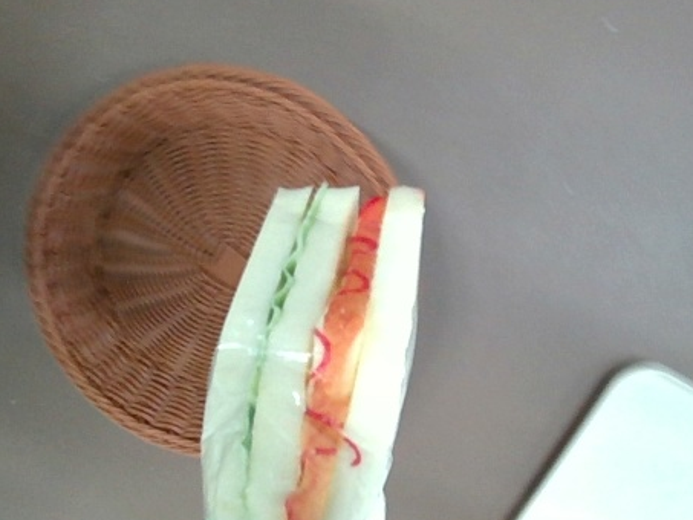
[request] How far away from the viewer does pixel (100, 462) sit?
[A] 40 inches [B] 21 inches [C] 76 inches
[reply] B
[request] Pixel (297, 150) is how far from pixel (646, 358)?
[A] 7 inches [B] 13 inches [C] 4 inches
[reply] B
[request] Is pixel (499, 60) less than 30 inches out from the lens?
[A] No [B] Yes
[reply] B
